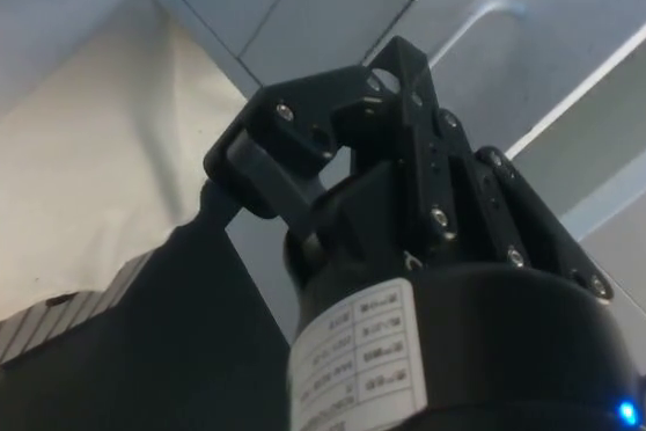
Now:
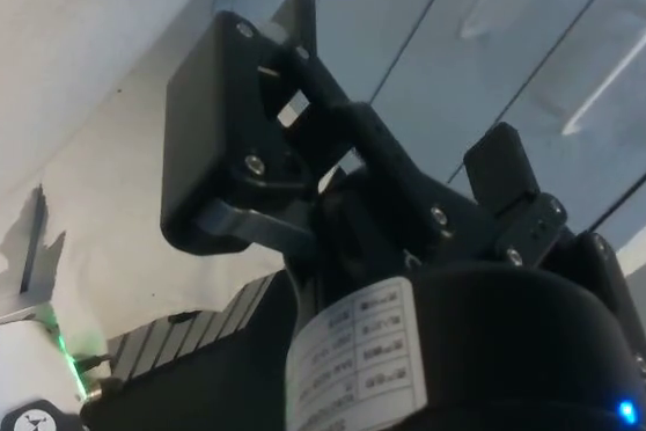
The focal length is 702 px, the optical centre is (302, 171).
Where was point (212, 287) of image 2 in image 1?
[97, 268]
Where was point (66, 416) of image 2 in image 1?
out of view
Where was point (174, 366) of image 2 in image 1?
[43, 349]
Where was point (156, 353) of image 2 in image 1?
[28, 338]
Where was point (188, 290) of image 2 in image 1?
[73, 272]
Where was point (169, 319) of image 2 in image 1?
[47, 302]
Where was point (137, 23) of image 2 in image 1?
[82, 4]
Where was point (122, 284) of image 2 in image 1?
[9, 270]
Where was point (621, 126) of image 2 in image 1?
[585, 136]
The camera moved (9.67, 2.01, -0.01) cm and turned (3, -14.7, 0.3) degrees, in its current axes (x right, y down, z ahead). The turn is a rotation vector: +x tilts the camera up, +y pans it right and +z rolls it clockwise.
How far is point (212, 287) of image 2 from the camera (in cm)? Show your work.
Match in image 1: (97, 268)
Lens distortion: small
Without the rotation = (97, 268) rotated by (-3, 14.7, -0.3) degrees = (282, 302)
Parallax in x = 282 - 212 = 70 px
Pixels from centre = 282 - 302 = -20 px
Depth = (focal length · move right - pixels from centre · move ahead) / parallax = (702 · 9.67 - (-20) · (-0.01)) / 70 = (6788.34 - 0.2) / 70 = 6788.14 / 70 = 97.0 cm
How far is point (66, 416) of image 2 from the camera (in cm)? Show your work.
Match in image 1: out of view, so can't triangulate
Depth by eye ≈ 68.6 cm
